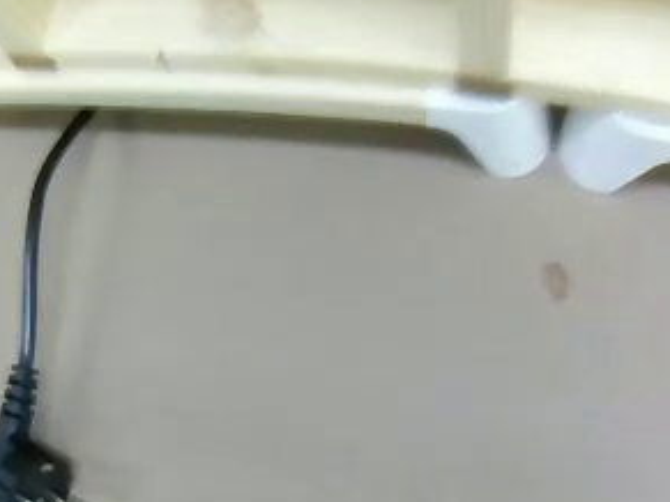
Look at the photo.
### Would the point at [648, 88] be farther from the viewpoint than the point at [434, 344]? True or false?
False.

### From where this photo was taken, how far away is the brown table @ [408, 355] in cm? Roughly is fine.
33

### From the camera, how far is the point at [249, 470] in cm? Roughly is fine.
33

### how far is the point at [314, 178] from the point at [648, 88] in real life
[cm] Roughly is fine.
15

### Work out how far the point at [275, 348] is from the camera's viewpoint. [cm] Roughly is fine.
34

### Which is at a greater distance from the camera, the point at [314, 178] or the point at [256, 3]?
point at [314, 178]

